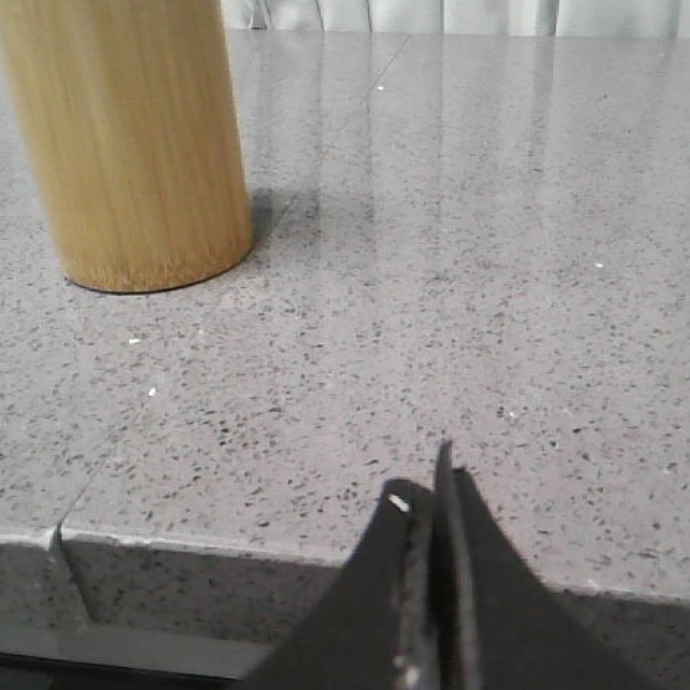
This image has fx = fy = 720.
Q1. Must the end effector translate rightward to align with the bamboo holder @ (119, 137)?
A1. no

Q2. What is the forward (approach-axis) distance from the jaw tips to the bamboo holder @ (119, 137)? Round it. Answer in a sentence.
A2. Depth-wise, along the approach, the bamboo holder @ (119, 137) lies in front of the fingers by 16 centimetres.

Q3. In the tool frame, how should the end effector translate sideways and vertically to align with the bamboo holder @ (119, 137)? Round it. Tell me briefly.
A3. Move 11 centimetres left and 5 centimetres up.

